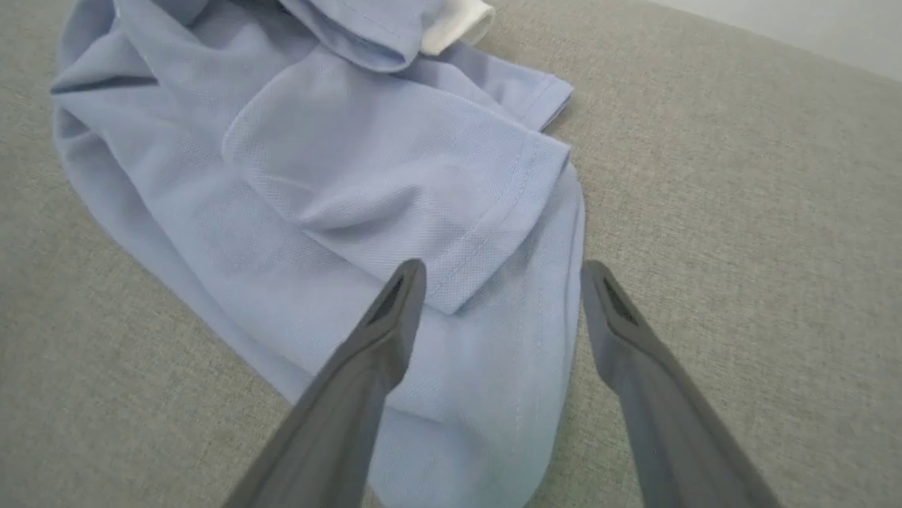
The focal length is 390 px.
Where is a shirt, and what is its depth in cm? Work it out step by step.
Location: (340, 167)
Opposite edges: (99, 222), (584, 222)
Size in the image = 584 - 99 = 485 px
True size ≈ 19.9 cm
Distance = focal length × true size / size in the image = 390 × 19.9 / 485 = 16.0 cm
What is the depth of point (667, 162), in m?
0.207
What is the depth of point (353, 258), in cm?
14.3
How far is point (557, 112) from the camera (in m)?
0.210
